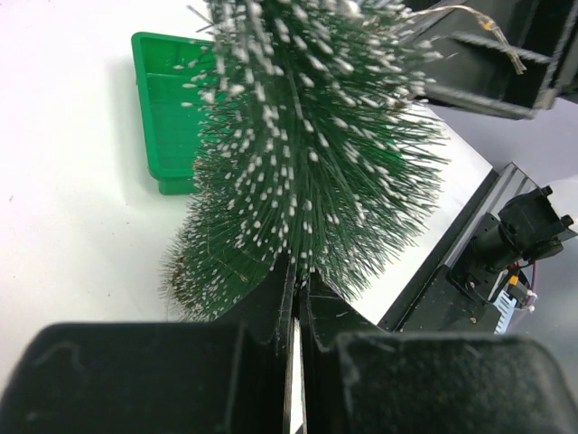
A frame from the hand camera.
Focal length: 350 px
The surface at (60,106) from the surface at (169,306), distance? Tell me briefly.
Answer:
Estimated: 29.8 centimetres.
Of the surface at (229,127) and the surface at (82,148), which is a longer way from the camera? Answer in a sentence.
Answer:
It's the surface at (82,148).
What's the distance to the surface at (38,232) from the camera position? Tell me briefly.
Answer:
36.3 centimetres.
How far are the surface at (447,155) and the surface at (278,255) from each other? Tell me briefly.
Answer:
Around 66.9 centimetres, point to point.
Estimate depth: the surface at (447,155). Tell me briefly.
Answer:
71.0 centimetres.
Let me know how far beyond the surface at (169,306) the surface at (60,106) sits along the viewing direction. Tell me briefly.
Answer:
7.2 centimetres more distance.
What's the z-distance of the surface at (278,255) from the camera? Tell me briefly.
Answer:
13.7 centimetres, roughly.
